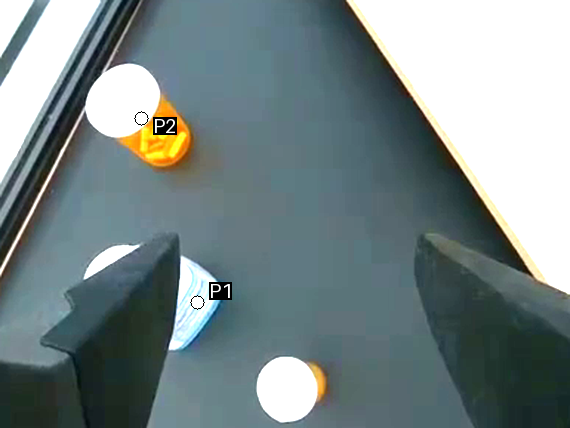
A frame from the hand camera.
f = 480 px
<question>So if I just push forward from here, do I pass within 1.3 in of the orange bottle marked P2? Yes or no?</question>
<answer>No</answer>
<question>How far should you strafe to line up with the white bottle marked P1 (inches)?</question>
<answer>Left: 1.6 in</answer>
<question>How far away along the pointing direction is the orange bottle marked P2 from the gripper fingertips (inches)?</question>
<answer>7.0 in</answer>
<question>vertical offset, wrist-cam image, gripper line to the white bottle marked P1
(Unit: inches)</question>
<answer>Down: 3.9 in</answer>
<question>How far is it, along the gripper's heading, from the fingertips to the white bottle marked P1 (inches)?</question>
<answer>5.1 in</answer>
